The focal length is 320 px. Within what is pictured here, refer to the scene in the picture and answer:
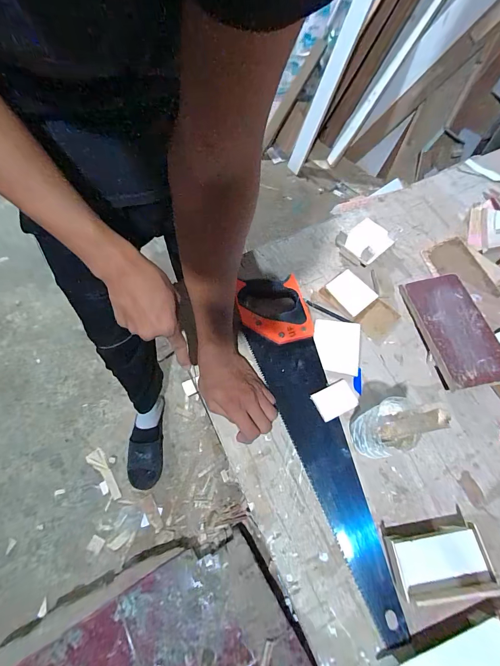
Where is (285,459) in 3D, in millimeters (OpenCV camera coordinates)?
(51, 181, 454)

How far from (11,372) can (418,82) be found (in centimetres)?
206.8

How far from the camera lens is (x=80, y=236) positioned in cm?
34.5

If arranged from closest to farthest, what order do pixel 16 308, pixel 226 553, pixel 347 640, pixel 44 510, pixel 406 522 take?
pixel 347 640, pixel 406 522, pixel 226 553, pixel 44 510, pixel 16 308

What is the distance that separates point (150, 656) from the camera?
0.780 meters

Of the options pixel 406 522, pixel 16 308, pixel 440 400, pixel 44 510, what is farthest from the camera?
pixel 16 308

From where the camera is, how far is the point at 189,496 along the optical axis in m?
1.036

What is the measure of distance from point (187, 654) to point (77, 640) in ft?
0.902

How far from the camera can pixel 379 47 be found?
143.0 cm

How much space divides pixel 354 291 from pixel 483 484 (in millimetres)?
336

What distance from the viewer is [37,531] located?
38.60 inches

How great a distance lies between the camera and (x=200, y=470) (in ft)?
3.529

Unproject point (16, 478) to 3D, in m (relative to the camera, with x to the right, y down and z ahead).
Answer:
(-0.770, 0.479, 1.045)

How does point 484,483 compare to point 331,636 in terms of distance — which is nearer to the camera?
point 331,636

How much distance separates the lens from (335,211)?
0.761 metres

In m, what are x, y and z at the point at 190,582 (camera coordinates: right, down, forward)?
(-0.160, 0.672, 0.856)

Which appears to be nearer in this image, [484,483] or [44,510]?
[484,483]

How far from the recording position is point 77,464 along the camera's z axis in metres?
1.073

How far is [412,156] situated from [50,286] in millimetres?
1739

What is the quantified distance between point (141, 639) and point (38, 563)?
0.395 meters

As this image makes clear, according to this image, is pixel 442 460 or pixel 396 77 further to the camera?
pixel 396 77

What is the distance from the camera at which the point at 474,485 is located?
1.427 feet

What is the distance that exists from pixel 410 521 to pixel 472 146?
1.667 metres
